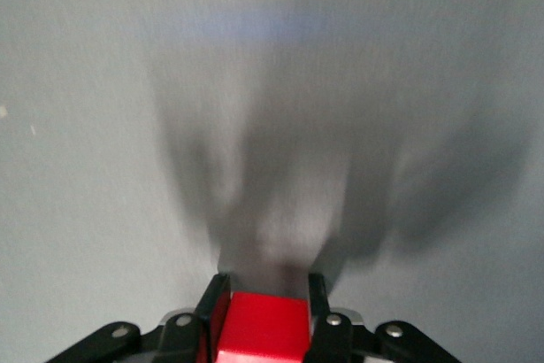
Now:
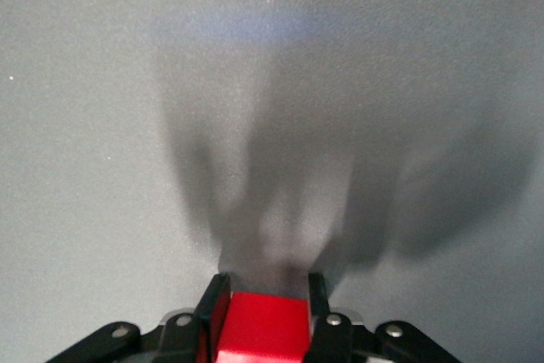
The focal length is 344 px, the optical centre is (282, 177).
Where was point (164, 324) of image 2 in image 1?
on the gripper
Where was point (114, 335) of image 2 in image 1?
on the gripper
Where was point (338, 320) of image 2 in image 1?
on the gripper
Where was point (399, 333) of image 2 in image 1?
on the gripper
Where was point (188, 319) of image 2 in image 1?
on the gripper
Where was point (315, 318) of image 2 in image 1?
on the gripper
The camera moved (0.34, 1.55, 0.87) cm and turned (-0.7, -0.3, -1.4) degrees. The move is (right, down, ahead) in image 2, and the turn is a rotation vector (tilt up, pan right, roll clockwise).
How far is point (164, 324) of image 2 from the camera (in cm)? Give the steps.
In image 1: it moves with the camera, so can't triangulate
Depth ≈ 11.8 cm
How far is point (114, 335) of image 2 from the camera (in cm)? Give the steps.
In image 1: it moves with the camera, so can't triangulate
Depth ≈ 10.7 cm
